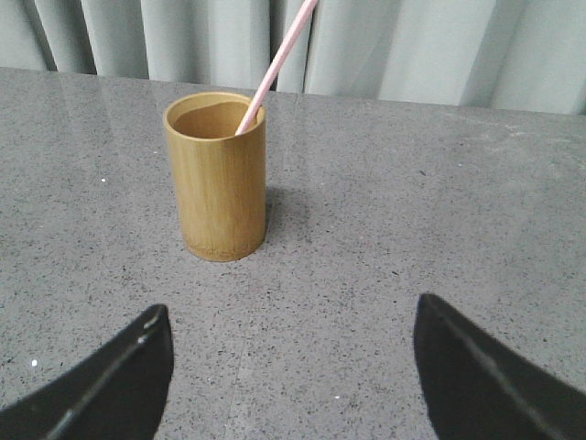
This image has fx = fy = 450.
The gap from the gripper tips to the bamboo holder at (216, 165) is around 23.9 cm.
The gripper's remaining advance to be level with the pale pink chopstick is 27.7 cm.
For the fingers to line up with the pale pink chopstick, the hand should shift 2.0 cm left.
